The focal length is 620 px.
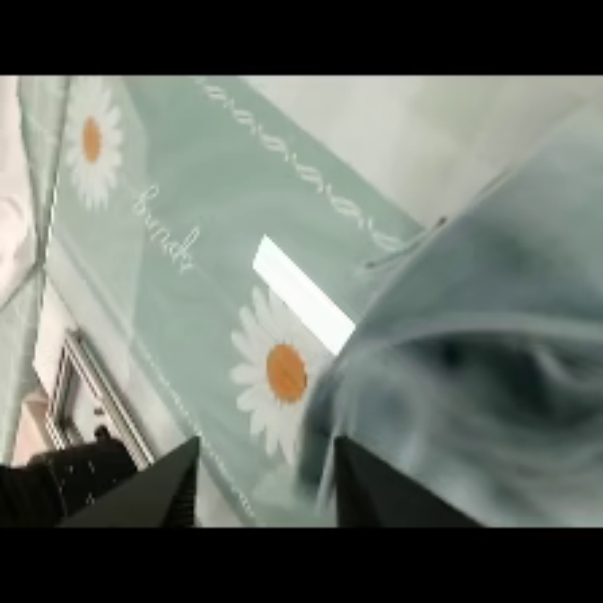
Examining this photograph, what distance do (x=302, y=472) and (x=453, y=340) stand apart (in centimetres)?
15.9

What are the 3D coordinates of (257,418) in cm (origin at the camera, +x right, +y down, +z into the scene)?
(-0.3, 5.8, 42.7)

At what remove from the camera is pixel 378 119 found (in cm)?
30.2

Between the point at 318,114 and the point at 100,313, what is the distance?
0.36 m

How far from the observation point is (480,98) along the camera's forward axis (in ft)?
0.84

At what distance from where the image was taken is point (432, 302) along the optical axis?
28.2cm

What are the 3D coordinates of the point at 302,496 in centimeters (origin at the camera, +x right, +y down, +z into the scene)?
(2.6, 10.4, 39.8)

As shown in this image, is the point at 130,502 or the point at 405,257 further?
the point at 405,257

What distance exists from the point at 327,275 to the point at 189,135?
0.17 meters

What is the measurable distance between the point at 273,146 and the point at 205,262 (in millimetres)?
111

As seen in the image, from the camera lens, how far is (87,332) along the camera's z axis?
26.08 inches

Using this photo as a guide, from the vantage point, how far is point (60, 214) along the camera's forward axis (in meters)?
0.67

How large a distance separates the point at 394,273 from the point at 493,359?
70mm

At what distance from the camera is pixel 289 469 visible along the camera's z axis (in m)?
0.41

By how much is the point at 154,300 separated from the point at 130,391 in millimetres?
115

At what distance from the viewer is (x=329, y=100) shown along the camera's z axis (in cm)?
32.6

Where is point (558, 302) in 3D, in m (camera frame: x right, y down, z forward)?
(0.114, -0.012, 0.237)

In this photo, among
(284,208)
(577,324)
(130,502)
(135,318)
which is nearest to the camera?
(130,502)

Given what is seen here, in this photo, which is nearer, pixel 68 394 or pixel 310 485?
pixel 310 485

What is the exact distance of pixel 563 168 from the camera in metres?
0.23

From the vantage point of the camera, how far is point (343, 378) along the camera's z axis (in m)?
0.34

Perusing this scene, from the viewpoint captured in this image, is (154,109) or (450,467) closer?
(450,467)

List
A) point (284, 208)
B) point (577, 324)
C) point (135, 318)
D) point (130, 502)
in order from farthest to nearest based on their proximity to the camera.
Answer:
point (135, 318) → point (284, 208) → point (577, 324) → point (130, 502)
